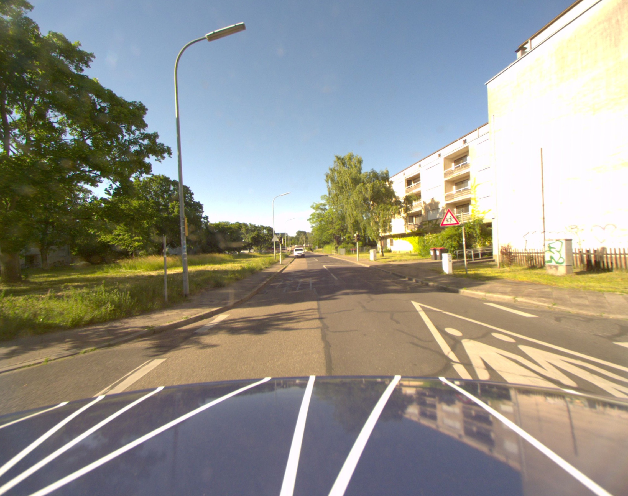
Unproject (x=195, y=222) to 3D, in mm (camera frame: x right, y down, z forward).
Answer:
(-20801, -4438, 44351)

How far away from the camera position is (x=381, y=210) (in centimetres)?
2676

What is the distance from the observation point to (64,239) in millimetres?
27513

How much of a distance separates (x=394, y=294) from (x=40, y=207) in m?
13.6

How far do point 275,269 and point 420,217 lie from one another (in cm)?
2423

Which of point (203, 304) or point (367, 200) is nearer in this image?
point (203, 304)

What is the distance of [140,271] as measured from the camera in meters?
18.6

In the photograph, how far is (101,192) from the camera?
13.2 metres

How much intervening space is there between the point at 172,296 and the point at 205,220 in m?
47.3

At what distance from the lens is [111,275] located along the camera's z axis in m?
17.0

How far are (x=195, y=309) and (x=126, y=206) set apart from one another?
946 centimetres

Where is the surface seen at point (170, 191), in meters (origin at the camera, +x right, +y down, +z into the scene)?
(-26.18, -10.35, 46.01)

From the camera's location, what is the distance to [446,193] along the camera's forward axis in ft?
100

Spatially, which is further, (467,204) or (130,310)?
(467,204)

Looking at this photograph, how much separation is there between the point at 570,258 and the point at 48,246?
4020cm

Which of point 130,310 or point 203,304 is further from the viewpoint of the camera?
point 203,304

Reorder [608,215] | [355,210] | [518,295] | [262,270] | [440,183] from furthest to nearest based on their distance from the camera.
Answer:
1. [440,183]
2. [355,210]
3. [262,270]
4. [608,215]
5. [518,295]

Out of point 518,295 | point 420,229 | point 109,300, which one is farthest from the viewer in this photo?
point 420,229

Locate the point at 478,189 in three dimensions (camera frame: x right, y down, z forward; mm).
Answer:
(16918, -5932, 26023)

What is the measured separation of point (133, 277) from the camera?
15.2 meters

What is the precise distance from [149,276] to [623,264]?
939 inches

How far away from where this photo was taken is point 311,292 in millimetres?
9835

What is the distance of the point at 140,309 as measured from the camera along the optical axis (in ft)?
22.5
